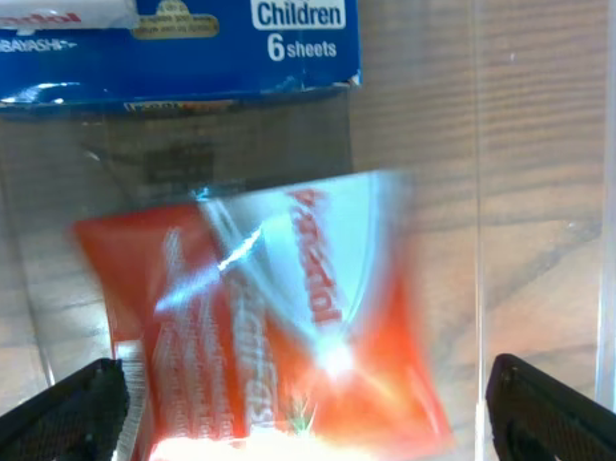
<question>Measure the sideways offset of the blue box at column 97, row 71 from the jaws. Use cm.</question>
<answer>Left by 5cm</answer>
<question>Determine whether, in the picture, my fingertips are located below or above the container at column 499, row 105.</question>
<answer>Below</answer>
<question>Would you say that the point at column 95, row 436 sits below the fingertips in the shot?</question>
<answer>Yes</answer>
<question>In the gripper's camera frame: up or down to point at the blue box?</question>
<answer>Up</answer>
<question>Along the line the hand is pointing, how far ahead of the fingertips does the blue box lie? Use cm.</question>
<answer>~4cm</answer>
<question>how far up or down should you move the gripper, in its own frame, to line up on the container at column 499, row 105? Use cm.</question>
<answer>Up by 4cm</answer>
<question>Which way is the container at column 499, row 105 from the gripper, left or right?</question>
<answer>Right</answer>
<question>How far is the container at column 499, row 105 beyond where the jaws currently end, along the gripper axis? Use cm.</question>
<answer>~10cm</answer>
